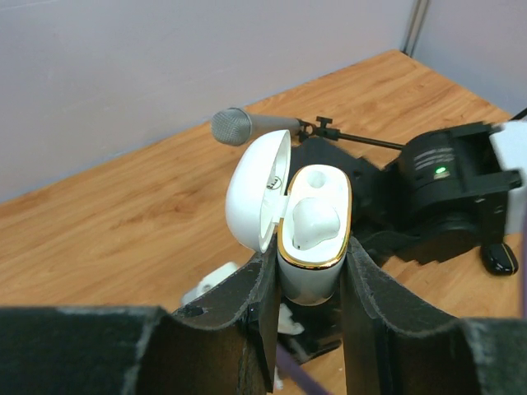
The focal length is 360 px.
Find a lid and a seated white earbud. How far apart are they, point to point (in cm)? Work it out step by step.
Lid: at (254, 201), depth ~ 10.5 cm
Seated white earbud: at (315, 217), depth ~ 10.9 cm
Gap in the image plane ~ 1.9 cm
Depth gap = 10.9 - 10.5 = 0.4 cm
Total distance = sqrt(gap in the image plane**2 + depth gap**2) = sqrt(1.9**2 + 0.4**2) = 1.9 cm
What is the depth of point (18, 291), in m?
0.419
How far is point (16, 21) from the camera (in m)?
0.392
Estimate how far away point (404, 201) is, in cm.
24.4
